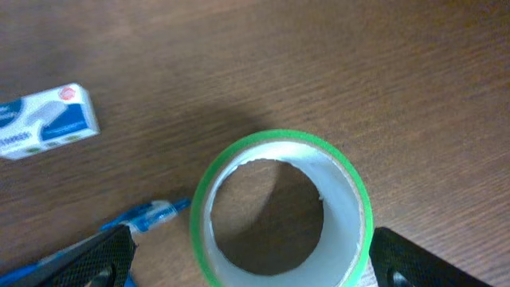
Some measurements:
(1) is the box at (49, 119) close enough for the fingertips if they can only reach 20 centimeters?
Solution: Yes
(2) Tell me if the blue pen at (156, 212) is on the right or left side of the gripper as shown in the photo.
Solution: left
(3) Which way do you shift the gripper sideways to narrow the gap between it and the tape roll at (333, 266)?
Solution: right
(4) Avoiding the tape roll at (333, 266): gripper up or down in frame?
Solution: up
